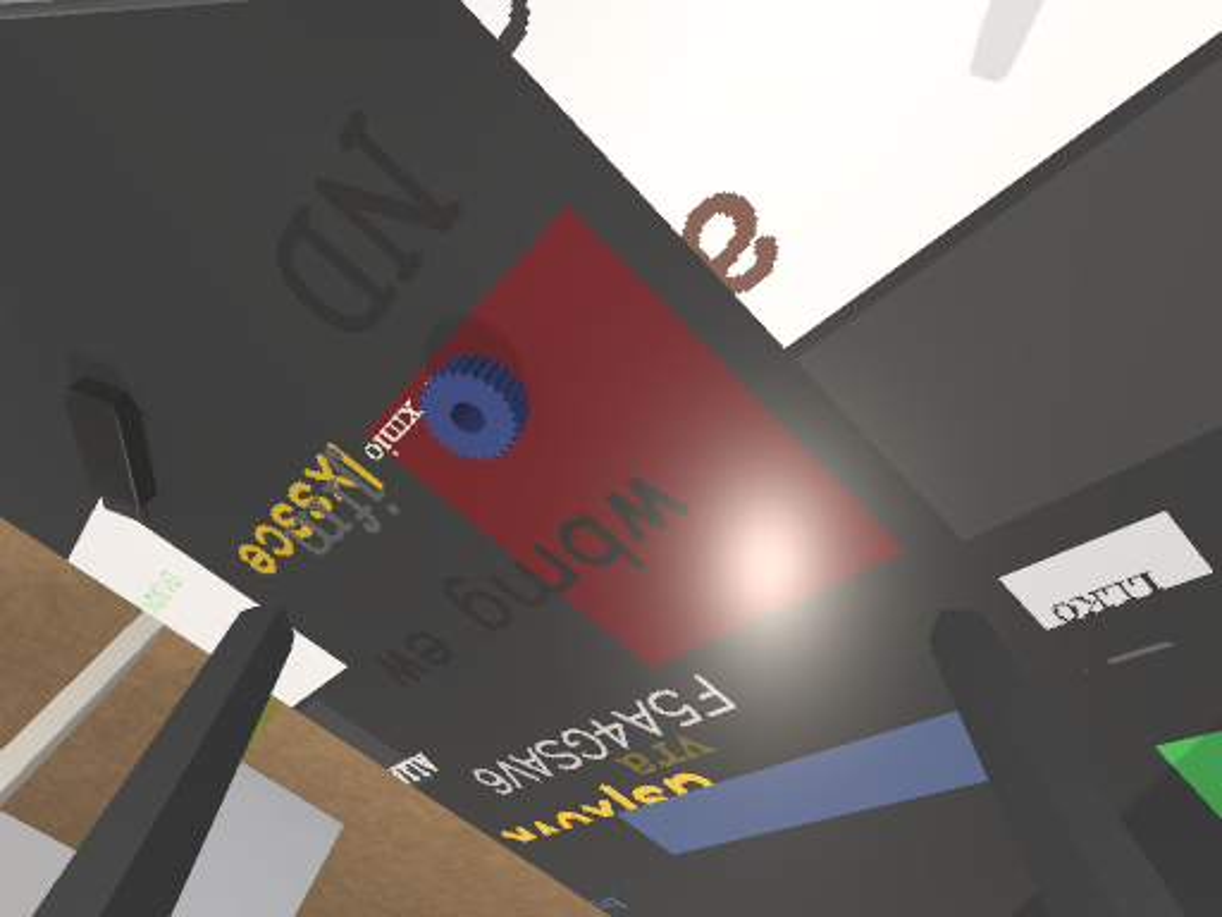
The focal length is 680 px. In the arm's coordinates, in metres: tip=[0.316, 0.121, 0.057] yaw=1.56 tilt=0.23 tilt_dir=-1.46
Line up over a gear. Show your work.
Gear: pixel (466, 421)
Going straight down, the gripper lands at: (682, 384)
Offset right in the picture ≈ -0.052 m
Offset up in the picture ≈ -0.014 m
Picture right, in the arm's axes = (cos(yaw), sin(yaw)) = (cos(1.56), sin(1.56)) = (0.011, 1.000)
Picture up, in the arm's axes = (-sin(yaw), cos(yaw)) = (-1.000, 0.011)
Move = offset right · picture right + offset up · picture up = -0.052 · (0.011, 1.000) + (-0.014) · (-1.000, 0.011) = (0.013, -0.052) m
New position = tip + move = (0.316, 0.121) + (0.013, -0.052) = (0.329, 0.069) m
Length of the move = √(0.013² + (-0.052)²) = 0.054 m
Already lined up (within 0.02 m)? 0.054 ≥ 0.02, so no
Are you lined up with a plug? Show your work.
Plug: pixel (110, 447)
Going straight down, the gripper lands at: (682, 384)
Offset right in the picture ≈ -0.166 m
Offset up in the picture ≈ -0.039 m
Picture right, in the arm's axes = (cos(yaw), sin(yaw)) = (cos(1.56), sin(1.56)) = (0.011, 1.000)
Picture up, in the arm's axes = (-sin(yaw), cos(yaw)) = (-1.000, 0.011)
Move = offset right · picture right + offset up · picture up = -0.166 · (0.011, 1.000) + (-0.039) · (-1.000, 0.011) = (0.037, -0.166) m
New position = tip + move = (0.316, 0.121) + (0.037, -0.166) = (0.353, -0.045) m
Length of the move = √(0.037² + (-0.166)²) = 0.170 m
Lined up (within 0.02 m)? 0.170 ≥ 0.02, so no
